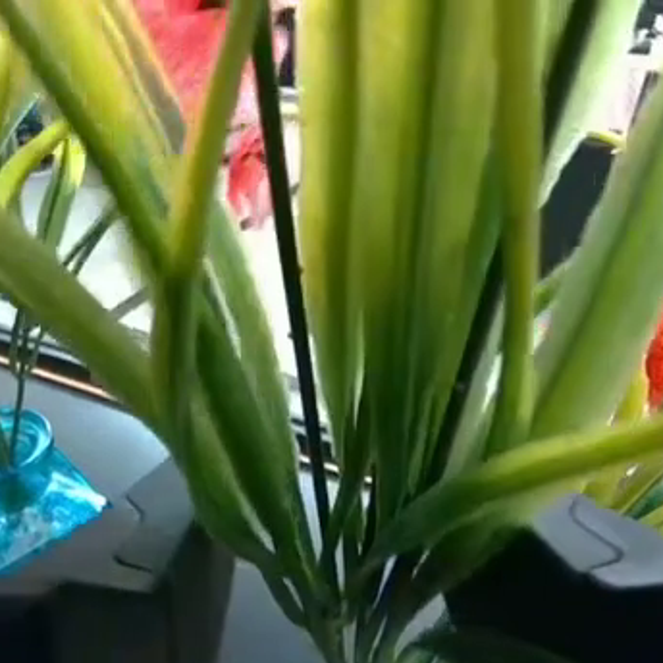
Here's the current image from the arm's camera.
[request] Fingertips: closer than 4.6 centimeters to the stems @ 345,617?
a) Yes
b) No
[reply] a
